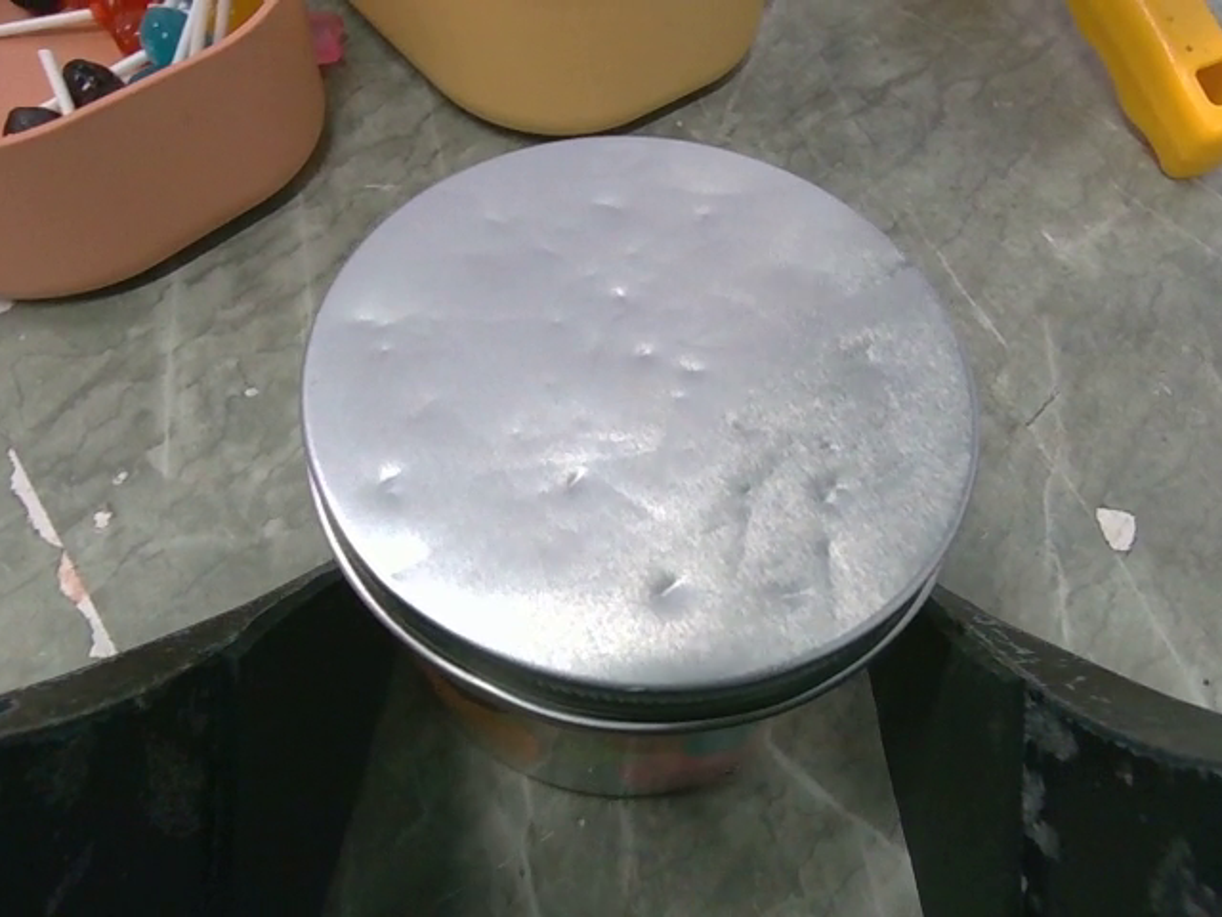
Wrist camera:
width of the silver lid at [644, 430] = 8cm
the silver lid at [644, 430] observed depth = 9cm
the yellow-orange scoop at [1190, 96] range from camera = 22cm
